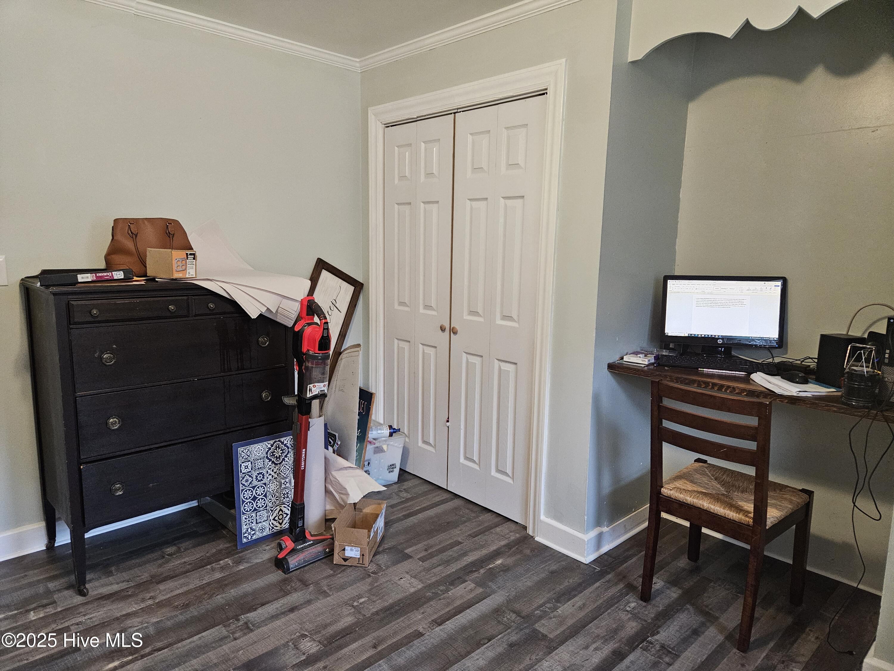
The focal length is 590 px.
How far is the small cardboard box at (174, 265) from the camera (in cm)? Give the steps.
Endpoints: (146, 263), (196, 265)
True size ≈ 21.7 cm
Size in the image = sqrt((196 - 146)^2 + (265 - 263)^2) = 50 px
Distance = focal length * true size / size in the image = 590 * 21.7 / 50 = 256.1 cm
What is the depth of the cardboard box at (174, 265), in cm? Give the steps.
Endpoints: (146, 263), (196, 265)
True size ≈ 21.8 cm
Size in the image = sqrt((196 - 146)^2 + (265 - 263)^2) = 50 px
Distance = focal length * true size / size in the image = 590 * 21.8 / 50 = 257.2 cm
